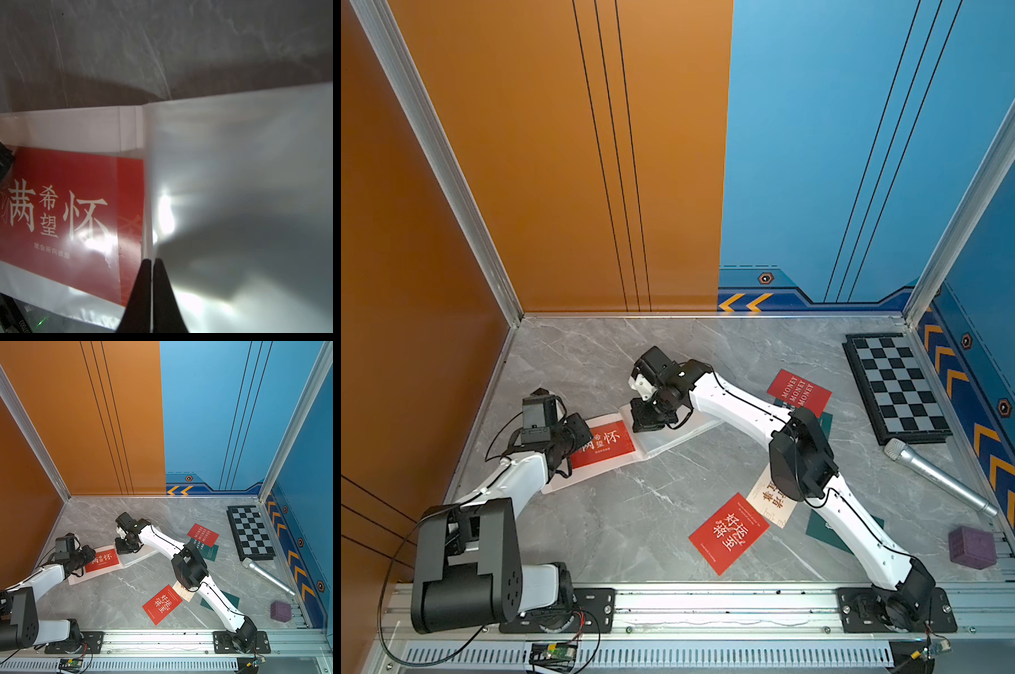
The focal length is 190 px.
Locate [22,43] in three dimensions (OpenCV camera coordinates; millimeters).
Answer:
(-139, -111, 167)

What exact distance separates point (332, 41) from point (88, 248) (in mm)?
155

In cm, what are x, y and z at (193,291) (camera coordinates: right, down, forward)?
(1.5, 6.6, 11.0)

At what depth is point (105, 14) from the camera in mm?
120

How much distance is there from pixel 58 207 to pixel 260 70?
13.6cm

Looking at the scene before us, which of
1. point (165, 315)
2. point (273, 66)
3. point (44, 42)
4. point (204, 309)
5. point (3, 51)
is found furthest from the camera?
point (3, 51)

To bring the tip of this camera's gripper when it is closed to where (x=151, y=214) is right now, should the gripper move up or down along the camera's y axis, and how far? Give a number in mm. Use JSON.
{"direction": "up", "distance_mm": 23}

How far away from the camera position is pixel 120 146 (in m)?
0.109

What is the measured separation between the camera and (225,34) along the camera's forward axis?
0.091 meters

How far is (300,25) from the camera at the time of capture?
0.261ft

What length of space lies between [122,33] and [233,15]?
0.067 meters

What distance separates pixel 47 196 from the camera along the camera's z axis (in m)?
0.120

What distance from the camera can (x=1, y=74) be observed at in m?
0.195

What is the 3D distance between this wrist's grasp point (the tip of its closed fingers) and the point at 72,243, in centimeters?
6.1

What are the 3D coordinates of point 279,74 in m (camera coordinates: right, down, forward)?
(0.049, -0.037, 0.085)

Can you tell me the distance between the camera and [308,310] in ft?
0.295

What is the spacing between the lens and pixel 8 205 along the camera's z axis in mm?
128

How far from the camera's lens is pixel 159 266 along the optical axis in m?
0.087

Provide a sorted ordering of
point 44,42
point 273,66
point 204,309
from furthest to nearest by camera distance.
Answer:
point 44,42 → point 204,309 → point 273,66

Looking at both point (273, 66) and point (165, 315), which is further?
point (273, 66)

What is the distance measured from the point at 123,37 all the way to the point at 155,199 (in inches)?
3.85

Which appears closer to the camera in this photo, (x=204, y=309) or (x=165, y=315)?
(x=165, y=315)

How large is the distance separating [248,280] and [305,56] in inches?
3.85

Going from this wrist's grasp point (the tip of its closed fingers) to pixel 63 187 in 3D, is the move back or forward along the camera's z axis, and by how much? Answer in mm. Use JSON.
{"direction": "forward", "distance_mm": 21}

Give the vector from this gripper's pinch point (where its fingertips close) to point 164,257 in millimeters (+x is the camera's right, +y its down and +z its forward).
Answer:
(6, 1, 15)

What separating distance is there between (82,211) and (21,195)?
0.050m
